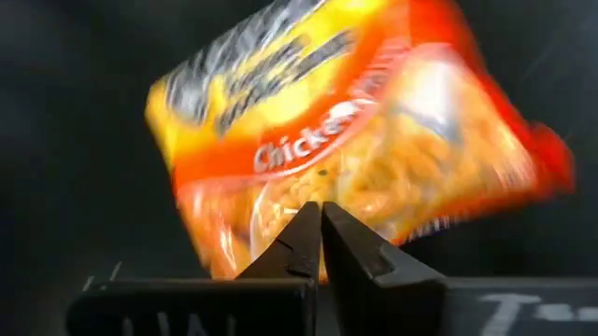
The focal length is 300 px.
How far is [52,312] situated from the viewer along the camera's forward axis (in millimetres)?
176

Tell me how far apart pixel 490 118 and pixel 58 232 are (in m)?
0.238

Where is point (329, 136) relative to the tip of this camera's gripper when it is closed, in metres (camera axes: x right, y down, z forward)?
(0.003, -0.031, 0.020)

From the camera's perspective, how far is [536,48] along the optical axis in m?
0.121

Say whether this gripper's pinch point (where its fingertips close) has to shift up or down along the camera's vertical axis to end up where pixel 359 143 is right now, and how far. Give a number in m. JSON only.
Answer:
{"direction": "up", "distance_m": 0.028}

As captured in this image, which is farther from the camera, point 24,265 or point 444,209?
point 24,265

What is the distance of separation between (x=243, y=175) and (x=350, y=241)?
2.93 inches

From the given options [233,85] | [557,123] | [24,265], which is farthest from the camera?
[24,265]

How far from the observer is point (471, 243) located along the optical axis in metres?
0.119

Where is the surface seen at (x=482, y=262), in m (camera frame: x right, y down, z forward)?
(0.071, 0.037, 0.116)

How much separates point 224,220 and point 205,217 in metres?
0.010

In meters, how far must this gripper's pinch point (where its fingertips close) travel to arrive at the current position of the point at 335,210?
0.014

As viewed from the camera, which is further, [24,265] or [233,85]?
[24,265]

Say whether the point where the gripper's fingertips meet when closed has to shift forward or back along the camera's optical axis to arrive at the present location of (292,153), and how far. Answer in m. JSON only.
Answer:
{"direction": "forward", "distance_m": 0.024}

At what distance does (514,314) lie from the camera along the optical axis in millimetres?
36

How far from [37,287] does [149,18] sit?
0.178m

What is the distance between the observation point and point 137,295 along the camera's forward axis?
0.034 meters

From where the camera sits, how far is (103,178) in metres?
0.181

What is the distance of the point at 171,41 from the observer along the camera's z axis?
183 millimetres

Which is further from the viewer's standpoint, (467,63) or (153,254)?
(153,254)

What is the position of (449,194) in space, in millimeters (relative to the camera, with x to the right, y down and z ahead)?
(59, 11, 117)

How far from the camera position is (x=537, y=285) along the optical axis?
0.116 ft

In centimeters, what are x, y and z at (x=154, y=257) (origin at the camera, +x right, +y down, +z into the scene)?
(-7.5, 4.8, 16.0)

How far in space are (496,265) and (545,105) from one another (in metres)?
0.065

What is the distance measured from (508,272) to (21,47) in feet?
1.105

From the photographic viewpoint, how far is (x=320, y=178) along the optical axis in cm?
12.8

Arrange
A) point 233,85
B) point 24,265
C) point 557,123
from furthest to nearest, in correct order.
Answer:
1. point 24,265
2. point 233,85
3. point 557,123
